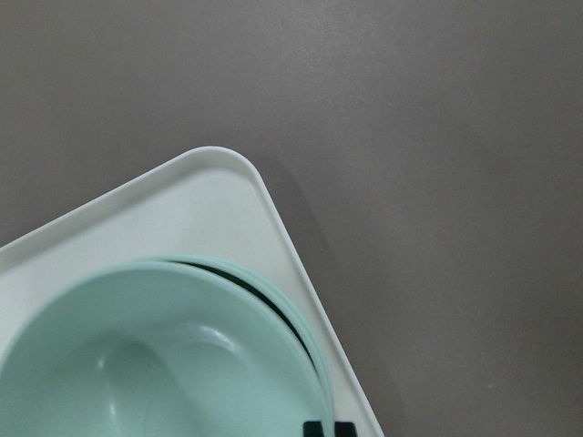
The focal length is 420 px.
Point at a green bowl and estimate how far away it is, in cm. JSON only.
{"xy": [152, 348], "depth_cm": 21.9}
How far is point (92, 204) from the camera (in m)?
0.261
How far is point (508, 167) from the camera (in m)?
0.240
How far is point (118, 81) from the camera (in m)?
0.276
